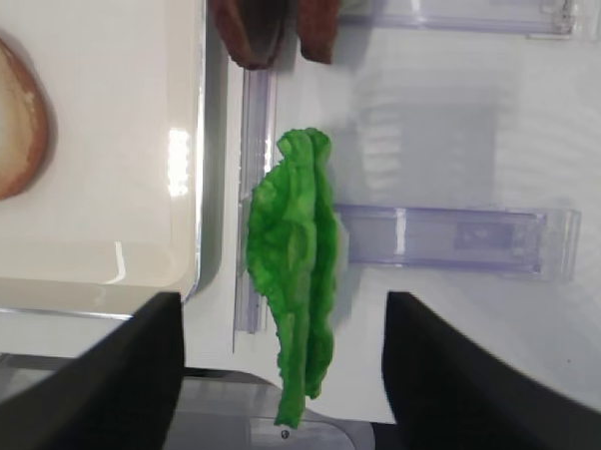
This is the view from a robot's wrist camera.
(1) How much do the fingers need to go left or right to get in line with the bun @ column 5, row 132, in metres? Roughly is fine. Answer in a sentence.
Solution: Laterally, the bun @ column 5, row 132 lies away from the gripper tips by 0.14 metres to the left.
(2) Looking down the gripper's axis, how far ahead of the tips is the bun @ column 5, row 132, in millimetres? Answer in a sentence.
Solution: The forward distance from the fingertips along the tool axis to the bun @ column 5, row 132 is 148 millimetres.
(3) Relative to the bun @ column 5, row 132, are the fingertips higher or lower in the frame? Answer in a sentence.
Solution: The fingertips are lower in the frame.
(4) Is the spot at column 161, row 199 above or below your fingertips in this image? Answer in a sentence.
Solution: In the image, the spot at column 161, row 199 is above the fingertips.
